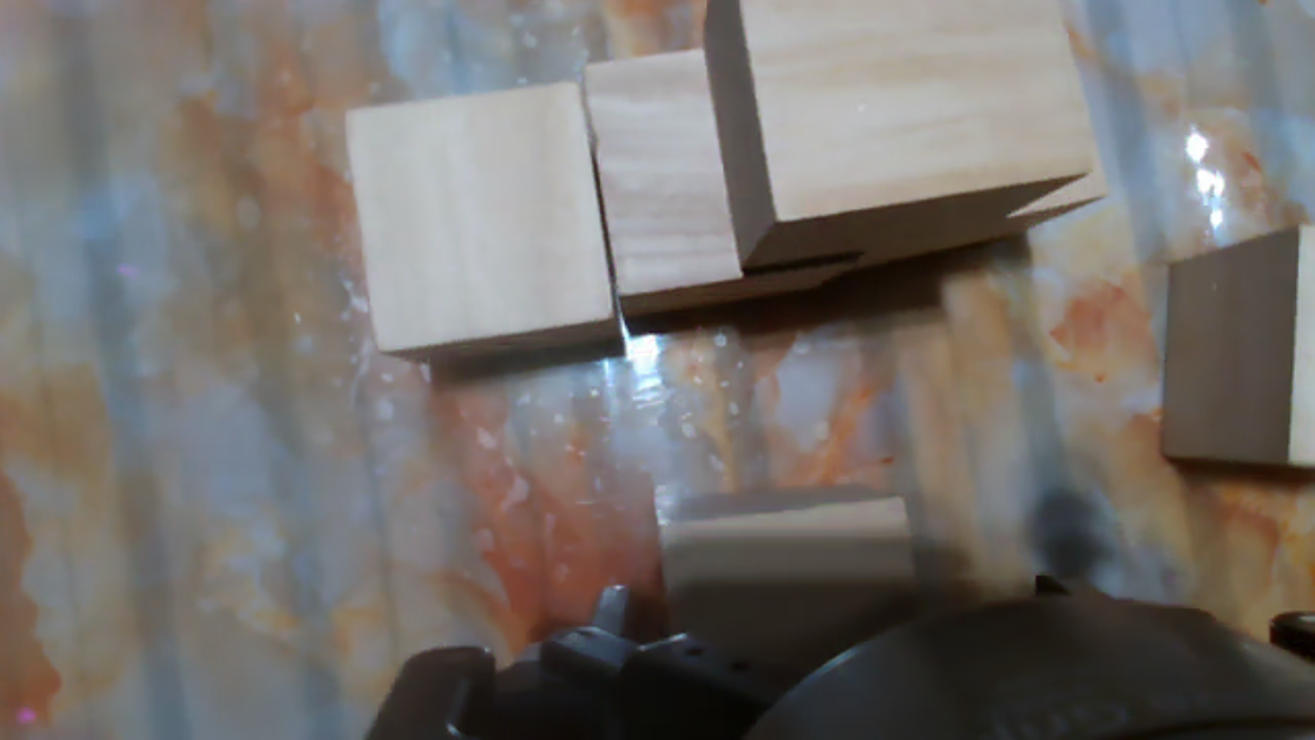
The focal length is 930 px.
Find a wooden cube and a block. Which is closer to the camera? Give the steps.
Wooden cube: pixel (907, 124), depth: about 17.4 cm
Block: pixel (473, 165), depth: about 22.8 cm
Depths: 17.4 < 22.8
Answer: wooden cube
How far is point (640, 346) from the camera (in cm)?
28.5
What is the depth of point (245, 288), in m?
0.28
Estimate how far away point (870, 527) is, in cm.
22.6
